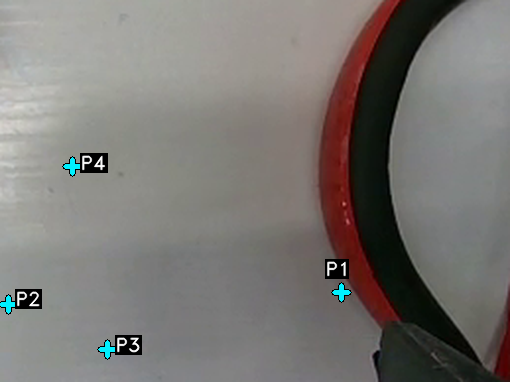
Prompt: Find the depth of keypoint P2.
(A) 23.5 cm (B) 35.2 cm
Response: A

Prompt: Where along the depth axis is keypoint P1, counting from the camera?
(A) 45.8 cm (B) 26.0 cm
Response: B

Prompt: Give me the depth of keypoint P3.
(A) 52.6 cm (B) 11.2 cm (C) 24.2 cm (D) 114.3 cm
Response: C

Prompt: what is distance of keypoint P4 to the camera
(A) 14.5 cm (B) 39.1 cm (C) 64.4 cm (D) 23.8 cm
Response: D

